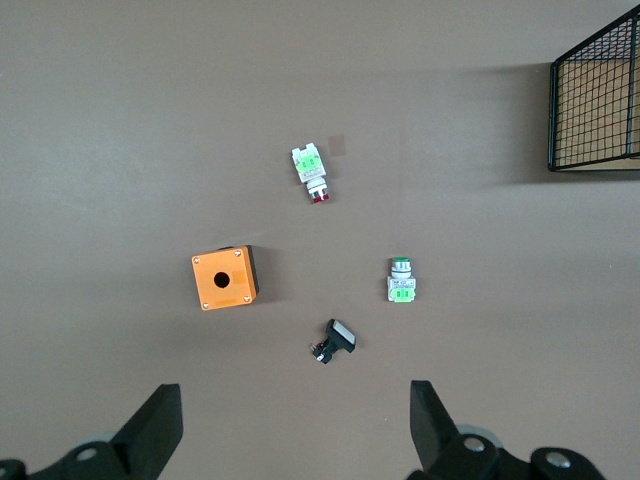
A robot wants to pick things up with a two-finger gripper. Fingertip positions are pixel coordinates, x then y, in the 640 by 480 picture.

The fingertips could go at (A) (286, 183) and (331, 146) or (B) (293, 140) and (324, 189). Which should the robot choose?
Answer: A

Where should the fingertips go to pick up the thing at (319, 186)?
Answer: [[294, 181], [330, 167]]

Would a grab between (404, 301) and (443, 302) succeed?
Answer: No

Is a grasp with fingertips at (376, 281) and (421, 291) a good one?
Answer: Yes

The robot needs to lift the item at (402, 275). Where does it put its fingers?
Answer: [[380, 278], [418, 278]]

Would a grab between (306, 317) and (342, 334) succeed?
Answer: No

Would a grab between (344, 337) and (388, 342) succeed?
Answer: No

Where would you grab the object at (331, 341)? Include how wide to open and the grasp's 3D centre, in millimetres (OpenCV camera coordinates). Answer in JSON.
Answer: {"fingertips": [[315, 338], [360, 341]], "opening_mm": 69, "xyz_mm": [22, 146, 592]}

